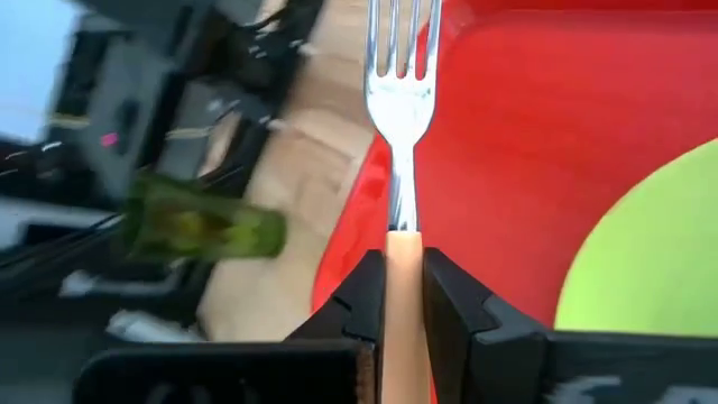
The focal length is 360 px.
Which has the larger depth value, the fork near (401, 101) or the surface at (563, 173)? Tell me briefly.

My answer is the surface at (563, 173).

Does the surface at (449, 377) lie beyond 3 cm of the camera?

Yep

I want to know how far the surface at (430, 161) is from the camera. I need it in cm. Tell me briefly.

Maybe 32 cm.

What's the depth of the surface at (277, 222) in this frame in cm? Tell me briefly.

About 46 cm.

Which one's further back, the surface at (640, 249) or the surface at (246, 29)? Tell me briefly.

The surface at (246, 29) is further.

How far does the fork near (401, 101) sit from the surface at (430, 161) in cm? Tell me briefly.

It's about 21 cm.

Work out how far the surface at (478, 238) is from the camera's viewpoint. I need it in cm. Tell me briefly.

Depth: 28 cm.

